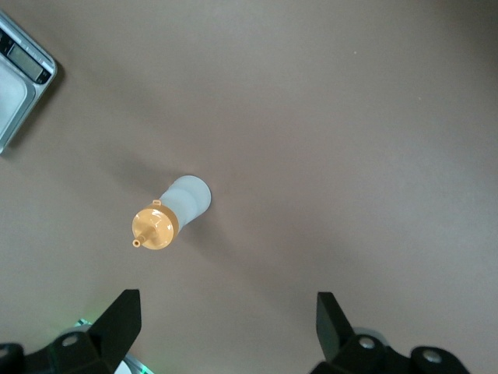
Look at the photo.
[request] can u tell if the small translucent whitish squeeze bottle near <158, 224> is left or right of gripper
[reply] left
